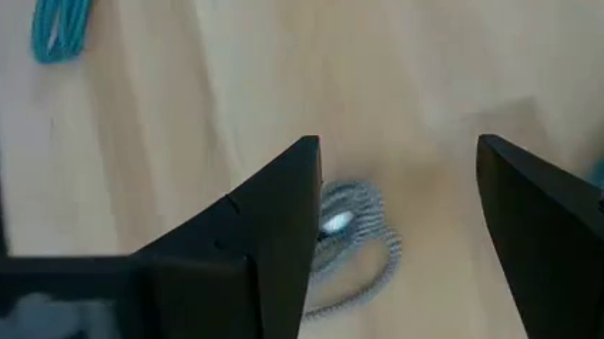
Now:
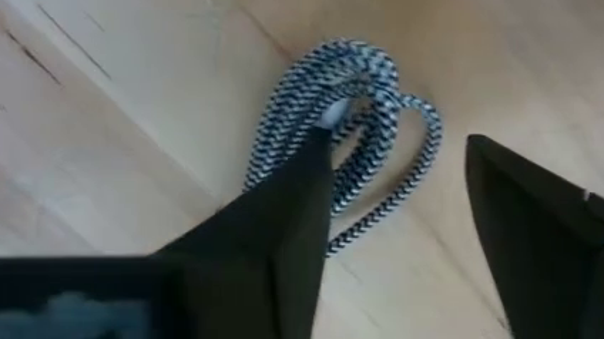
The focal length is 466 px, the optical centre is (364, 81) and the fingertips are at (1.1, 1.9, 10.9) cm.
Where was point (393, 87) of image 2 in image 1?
[376, 215]
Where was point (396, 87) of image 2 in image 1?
[378, 216]
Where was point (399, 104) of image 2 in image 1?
[374, 230]
